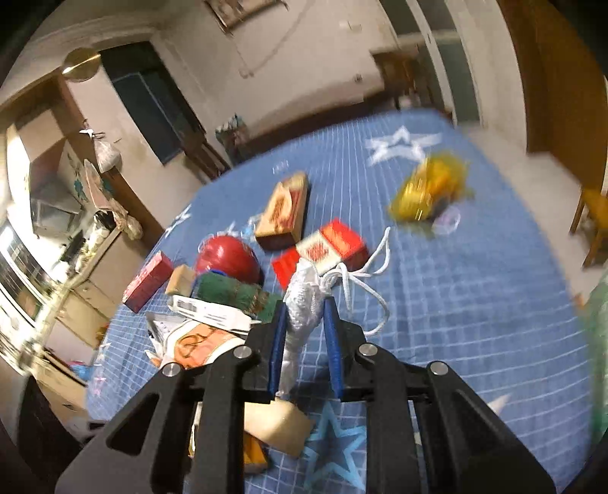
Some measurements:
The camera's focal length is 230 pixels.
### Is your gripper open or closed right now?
Your gripper is partly closed, with a small gap between its fingers around a white bundle.

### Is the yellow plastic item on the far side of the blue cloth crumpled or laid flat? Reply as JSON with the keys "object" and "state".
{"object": "yellow plastic item", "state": "crumpled"}

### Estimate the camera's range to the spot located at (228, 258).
It's roughly 0.223 m from the lens.

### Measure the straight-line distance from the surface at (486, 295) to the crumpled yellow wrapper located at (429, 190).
Looks like 0.118 m.

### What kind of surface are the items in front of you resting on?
A blue checked cloth with star patterns

